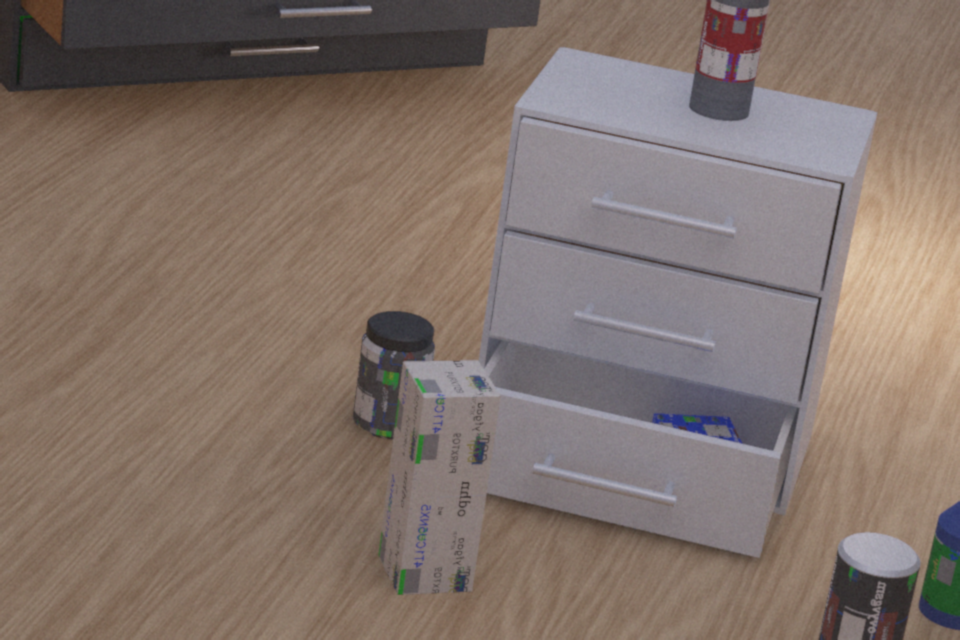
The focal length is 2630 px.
[request] Guess how far the box at [438, 476] is from the lens.
1: 4 ft 2: 13 ft 3: 3 ft 4: 8 ft
[reply] 4
[request] Of the spot at pixel [411, 285] and the spot at pixel [740, 463], which one is farther from the camera?
1: the spot at pixel [740, 463] 2: the spot at pixel [411, 285]
[reply] 2
[request] The spot at pixel [147, 292] — depth?
1: 19 ft 2: 9 ft 3: 37 ft
[reply] 2
[request] In this picture, how far from the camera is the spot at pixel [745, 332]?
1: 4 ft 2: 8 ft
[reply] 2
[request] At what distance from the camera does the spot at pixel [582, 239] appear?
1: 16 ft 2: 8 ft 3: 32 ft
[reply] 2
